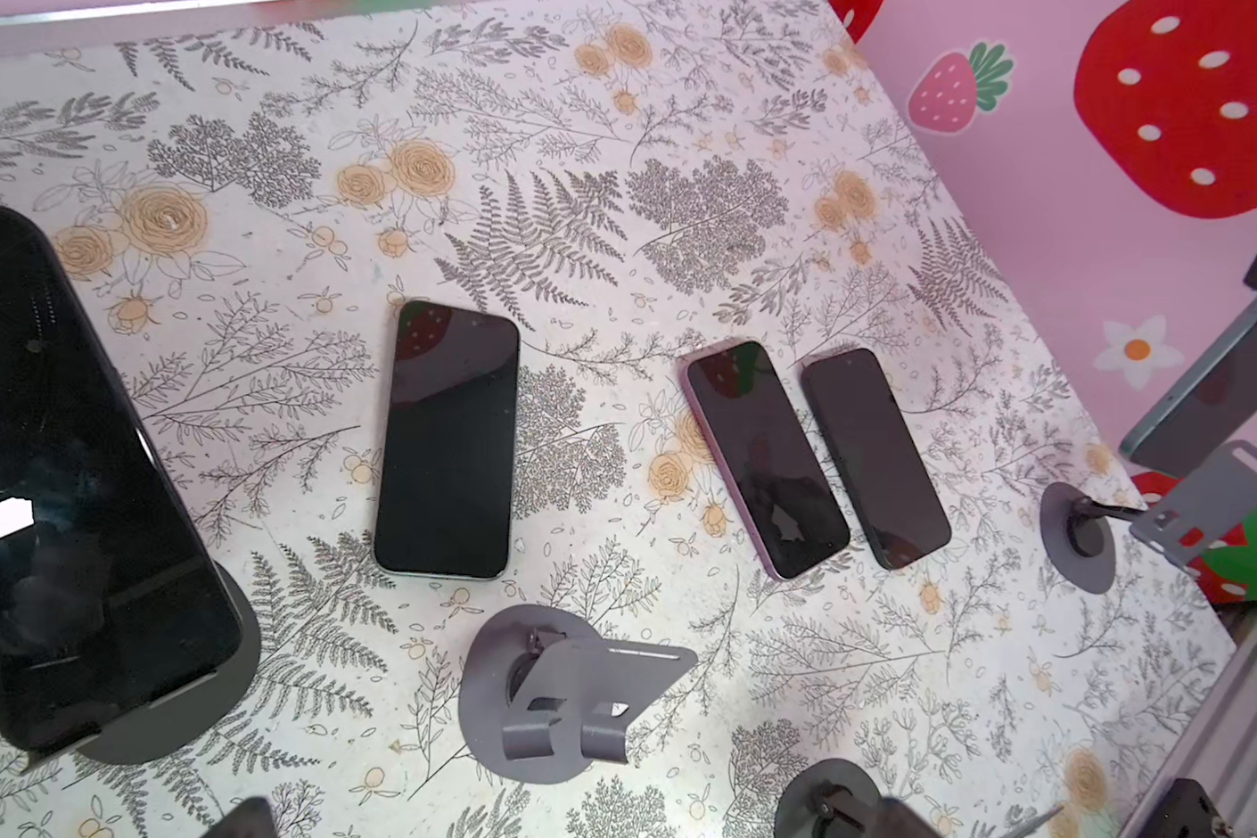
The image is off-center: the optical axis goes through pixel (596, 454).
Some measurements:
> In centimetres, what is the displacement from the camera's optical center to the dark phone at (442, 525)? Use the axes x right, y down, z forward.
-7.0, 2.2, 30.7
